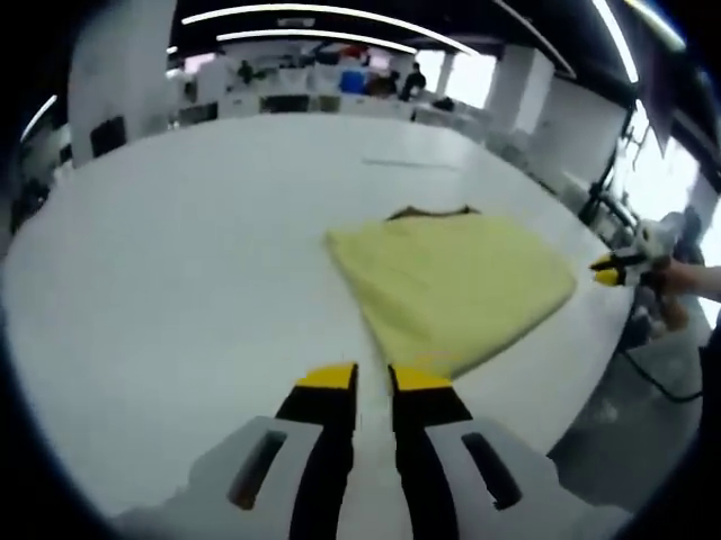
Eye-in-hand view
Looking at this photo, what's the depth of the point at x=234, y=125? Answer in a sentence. It's roughly 0.639 meters from the lens.
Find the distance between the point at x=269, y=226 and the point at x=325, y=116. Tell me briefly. Close to 0.779 meters.
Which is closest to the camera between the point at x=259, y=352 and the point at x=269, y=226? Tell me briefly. the point at x=259, y=352
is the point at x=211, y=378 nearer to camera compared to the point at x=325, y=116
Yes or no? yes
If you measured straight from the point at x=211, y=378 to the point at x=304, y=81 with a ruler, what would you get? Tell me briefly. Roughly 2.437 meters in a straight line.
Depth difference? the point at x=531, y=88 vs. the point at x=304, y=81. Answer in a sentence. My estimate is 0.887 meters.
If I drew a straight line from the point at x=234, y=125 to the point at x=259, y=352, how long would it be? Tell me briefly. Straight line: 0.824 meters.
